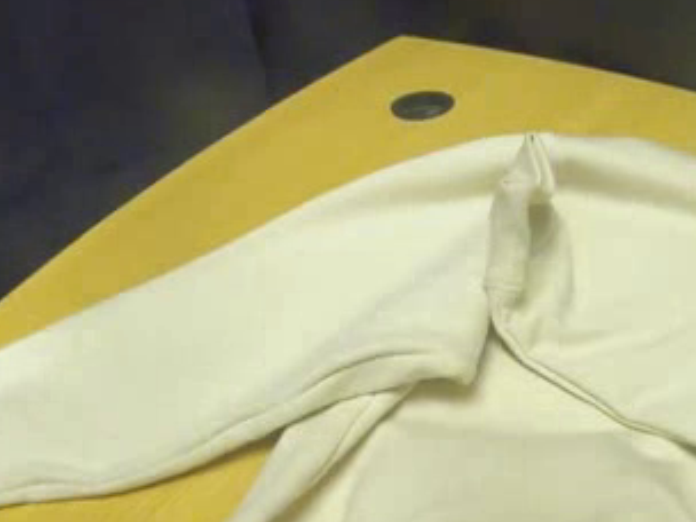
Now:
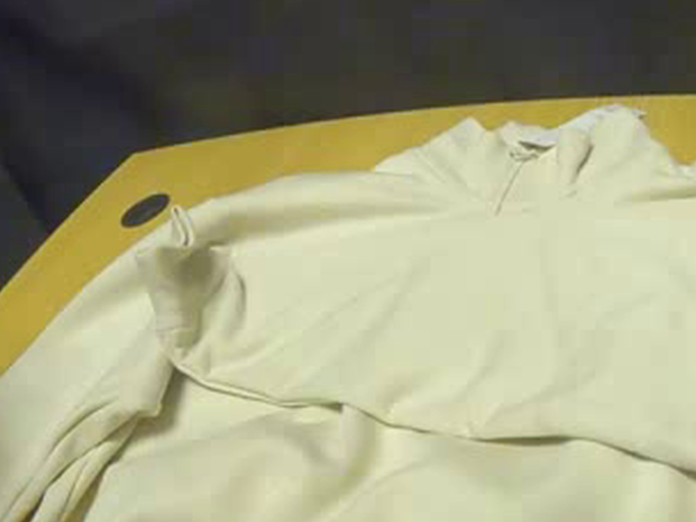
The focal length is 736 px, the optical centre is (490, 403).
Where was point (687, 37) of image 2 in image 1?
out of view
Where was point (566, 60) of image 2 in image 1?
out of view
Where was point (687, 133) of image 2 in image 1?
out of view
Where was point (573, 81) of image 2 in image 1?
out of view
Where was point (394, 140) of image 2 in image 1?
out of view
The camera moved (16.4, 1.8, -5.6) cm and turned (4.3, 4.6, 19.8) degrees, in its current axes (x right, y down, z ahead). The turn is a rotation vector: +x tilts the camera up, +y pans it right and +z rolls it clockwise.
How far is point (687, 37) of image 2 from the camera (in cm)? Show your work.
Match in image 1: out of view, so can't triangulate
Depth by eye: about 53.1 cm
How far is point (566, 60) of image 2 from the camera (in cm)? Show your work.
Match in image 1: out of view, so can't triangulate
Depth by eye: about 58.0 cm
